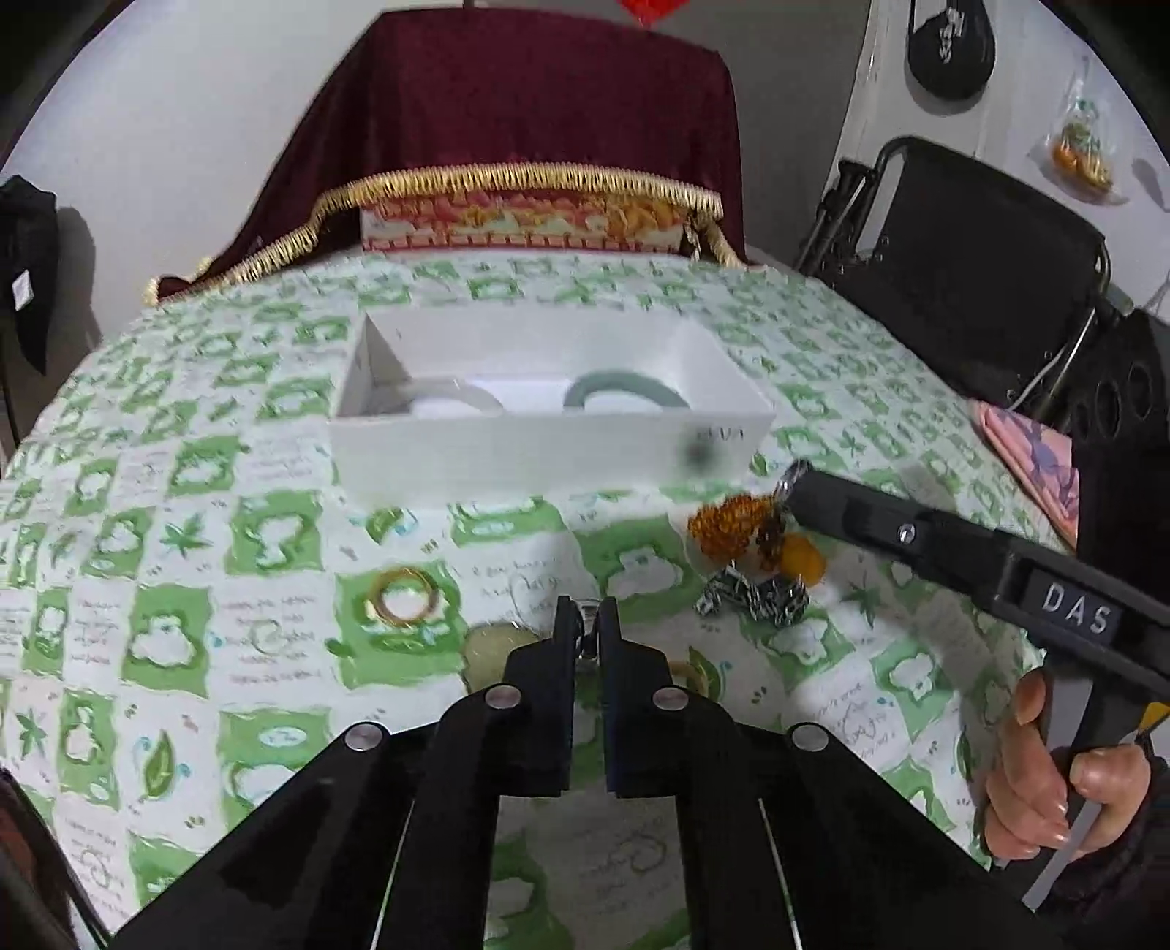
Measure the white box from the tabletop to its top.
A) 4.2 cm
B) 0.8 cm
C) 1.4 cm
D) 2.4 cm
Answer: A
